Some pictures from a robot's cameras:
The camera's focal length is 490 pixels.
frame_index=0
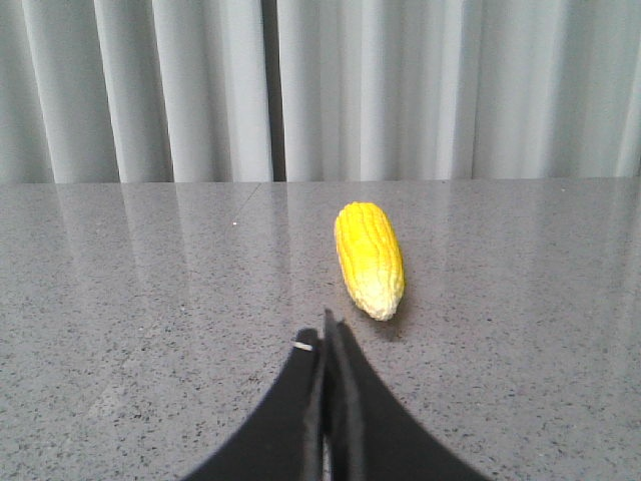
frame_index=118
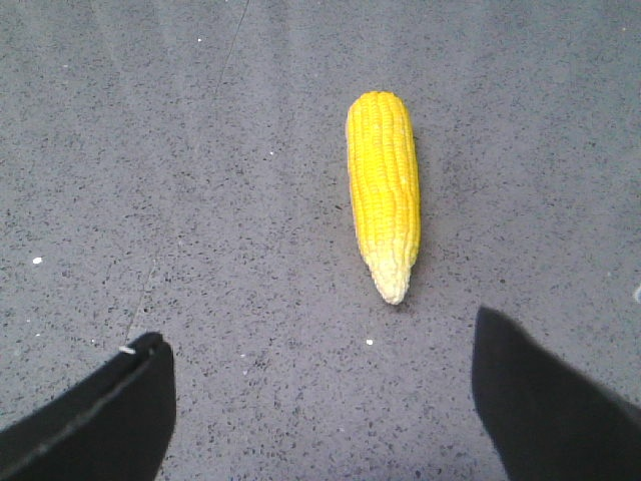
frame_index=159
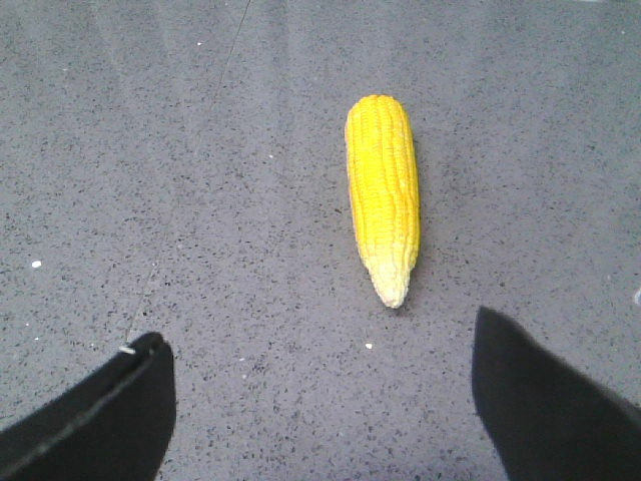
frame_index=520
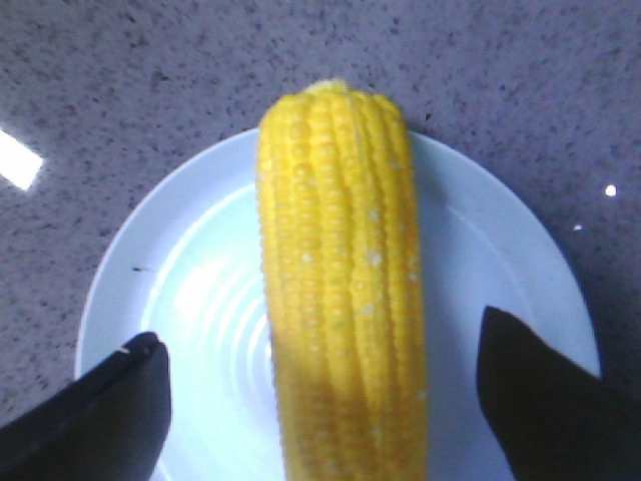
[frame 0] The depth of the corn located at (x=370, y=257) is 354 millimetres.
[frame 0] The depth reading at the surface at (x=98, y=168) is 785 millimetres.
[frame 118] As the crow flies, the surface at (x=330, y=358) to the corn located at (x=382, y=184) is 118 millimetres.
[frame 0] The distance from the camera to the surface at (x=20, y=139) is 775 millimetres.
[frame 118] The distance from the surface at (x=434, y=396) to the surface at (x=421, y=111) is 263 millimetres.
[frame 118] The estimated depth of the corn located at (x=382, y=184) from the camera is 328 millimetres.
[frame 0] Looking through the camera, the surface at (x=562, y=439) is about 237 millimetres away.
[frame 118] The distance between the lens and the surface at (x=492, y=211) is 371 millimetres.
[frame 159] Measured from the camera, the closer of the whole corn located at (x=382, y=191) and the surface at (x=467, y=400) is the surface at (x=467, y=400).
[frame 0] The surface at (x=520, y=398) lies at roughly 267 millimetres from the camera.
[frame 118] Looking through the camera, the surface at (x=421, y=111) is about 448 millimetres away.
